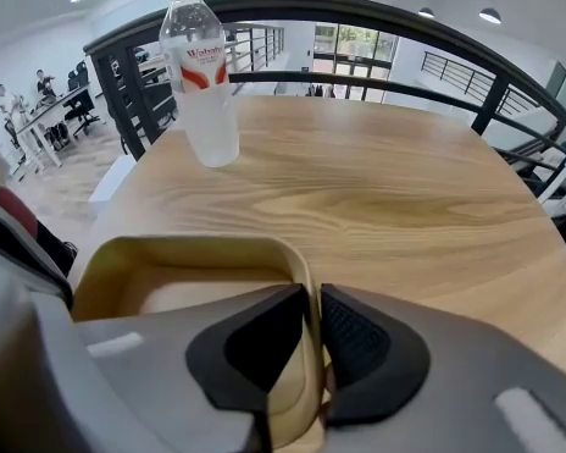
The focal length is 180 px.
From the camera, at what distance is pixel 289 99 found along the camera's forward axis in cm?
38.6

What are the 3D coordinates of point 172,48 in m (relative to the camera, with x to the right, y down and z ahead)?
(-0.116, -0.163, 0.117)

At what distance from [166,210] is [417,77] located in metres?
7.968

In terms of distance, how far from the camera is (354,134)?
281 millimetres

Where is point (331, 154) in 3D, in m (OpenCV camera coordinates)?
(0.070, -0.107, 0.251)

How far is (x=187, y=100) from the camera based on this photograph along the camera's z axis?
0.532 ft

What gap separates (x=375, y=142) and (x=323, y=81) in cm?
36.0

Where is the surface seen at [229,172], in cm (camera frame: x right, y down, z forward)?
(-7.3, -7.0, 23.9)

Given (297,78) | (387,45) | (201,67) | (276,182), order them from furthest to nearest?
(387,45)
(297,78)
(276,182)
(201,67)

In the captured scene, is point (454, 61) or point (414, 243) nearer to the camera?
point (414, 243)

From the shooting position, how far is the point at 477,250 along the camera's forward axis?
0.147m

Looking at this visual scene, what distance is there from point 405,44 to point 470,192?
7467mm

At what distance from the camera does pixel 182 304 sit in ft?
0.501

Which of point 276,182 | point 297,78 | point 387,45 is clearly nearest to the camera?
point 276,182

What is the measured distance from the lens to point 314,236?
181 millimetres

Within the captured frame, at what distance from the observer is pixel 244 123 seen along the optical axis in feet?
1.036

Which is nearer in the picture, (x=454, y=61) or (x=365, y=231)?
(x=365, y=231)

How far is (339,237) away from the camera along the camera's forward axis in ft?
0.583

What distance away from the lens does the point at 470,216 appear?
171 millimetres

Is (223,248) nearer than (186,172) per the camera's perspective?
Yes

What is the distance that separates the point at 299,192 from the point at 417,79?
25.518 ft

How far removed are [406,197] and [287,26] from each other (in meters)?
6.527

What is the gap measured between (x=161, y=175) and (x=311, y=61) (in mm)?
6422
